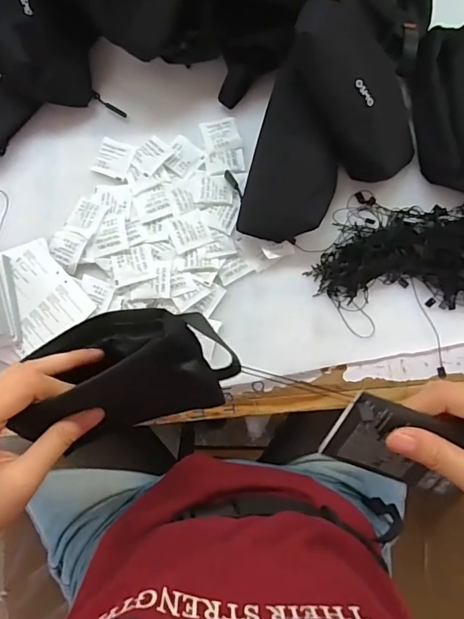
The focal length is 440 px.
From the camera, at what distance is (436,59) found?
1.485 ft

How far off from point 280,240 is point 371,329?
0.133 meters

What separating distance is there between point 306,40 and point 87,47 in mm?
237

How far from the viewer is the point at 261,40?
0.448 metres

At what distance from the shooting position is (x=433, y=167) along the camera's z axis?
0.460 metres

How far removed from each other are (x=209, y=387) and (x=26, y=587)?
21.30 inches

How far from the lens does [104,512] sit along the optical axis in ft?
1.615

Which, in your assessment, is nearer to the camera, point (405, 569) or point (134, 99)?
point (134, 99)

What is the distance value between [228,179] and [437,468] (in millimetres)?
333

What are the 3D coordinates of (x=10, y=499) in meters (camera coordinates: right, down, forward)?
(-0.133, 0.113, 0.273)

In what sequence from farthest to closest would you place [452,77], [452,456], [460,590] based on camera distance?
[460,590] > [452,77] > [452,456]

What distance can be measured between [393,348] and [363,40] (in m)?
0.299

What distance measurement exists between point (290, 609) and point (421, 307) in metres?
0.312

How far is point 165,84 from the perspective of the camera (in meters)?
0.492

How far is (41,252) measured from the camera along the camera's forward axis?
18.10 inches

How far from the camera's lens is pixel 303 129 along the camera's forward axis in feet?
1.382

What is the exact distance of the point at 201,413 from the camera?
1.507 ft

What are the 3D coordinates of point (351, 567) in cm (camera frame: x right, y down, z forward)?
(8.1, 17.4, 30.6)

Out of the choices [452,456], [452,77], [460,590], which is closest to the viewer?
[452,456]

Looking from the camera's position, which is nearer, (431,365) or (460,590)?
(431,365)

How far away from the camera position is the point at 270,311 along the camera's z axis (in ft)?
1.522

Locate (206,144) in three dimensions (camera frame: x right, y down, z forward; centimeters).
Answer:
(-2.7, -17.9, 47.8)
